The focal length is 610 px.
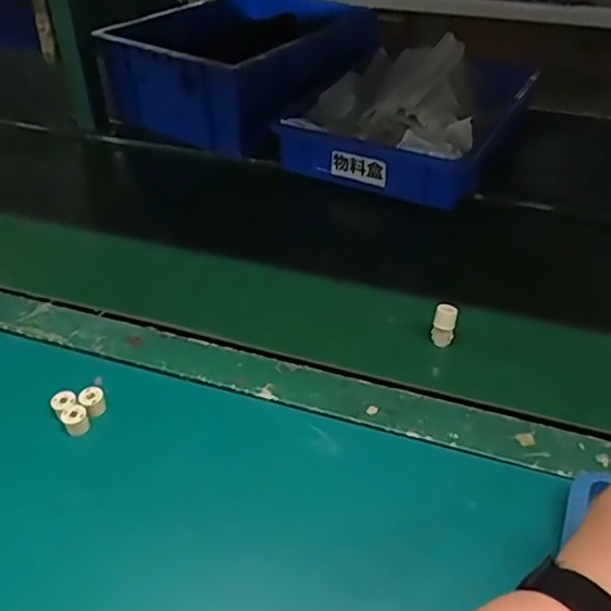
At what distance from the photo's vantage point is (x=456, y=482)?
19.11 inches

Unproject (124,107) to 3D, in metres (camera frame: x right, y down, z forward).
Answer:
(-0.286, -0.313, 0.963)

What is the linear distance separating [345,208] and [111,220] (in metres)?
0.420

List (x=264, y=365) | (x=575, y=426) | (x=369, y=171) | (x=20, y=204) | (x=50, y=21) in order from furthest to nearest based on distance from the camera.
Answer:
(x=20, y=204) > (x=50, y=21) > (x=369, y=171) > (x=264, y=365) > (x=575, y=426)

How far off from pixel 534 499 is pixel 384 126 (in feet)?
1.731

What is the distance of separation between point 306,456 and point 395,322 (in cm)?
18.1

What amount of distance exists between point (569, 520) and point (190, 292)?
421mm

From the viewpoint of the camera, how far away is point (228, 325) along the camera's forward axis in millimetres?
663

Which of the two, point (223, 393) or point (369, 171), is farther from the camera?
point (369, 171)

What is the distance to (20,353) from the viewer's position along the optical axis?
585 mm

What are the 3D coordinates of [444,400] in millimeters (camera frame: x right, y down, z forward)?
(123, 84, 542)

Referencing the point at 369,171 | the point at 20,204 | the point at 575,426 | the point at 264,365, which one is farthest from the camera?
the point at 20,204

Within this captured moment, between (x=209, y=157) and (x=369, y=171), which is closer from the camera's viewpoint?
(x=369, y=171)

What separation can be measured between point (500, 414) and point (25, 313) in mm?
473

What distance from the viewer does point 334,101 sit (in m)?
0.865

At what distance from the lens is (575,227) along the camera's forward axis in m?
0.785

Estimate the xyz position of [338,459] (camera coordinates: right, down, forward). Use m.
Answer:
(0.027, 0.127, 0.505)

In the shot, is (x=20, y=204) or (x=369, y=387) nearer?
(x=369, y=387)

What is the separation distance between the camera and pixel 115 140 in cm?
96.0

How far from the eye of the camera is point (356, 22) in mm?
990

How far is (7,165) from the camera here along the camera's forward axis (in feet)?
6.403

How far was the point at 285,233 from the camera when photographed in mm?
877

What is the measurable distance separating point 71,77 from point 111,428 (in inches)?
24.62
